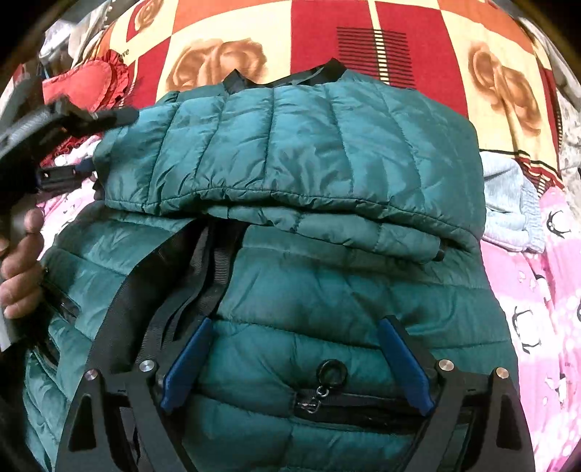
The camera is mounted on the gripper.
How far does the camera sit from the green quilted jacket near x=291, y=153 (m)? -> 0.134 m.
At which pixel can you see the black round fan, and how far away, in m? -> No black round fan in this image.
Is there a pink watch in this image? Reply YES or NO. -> NO.
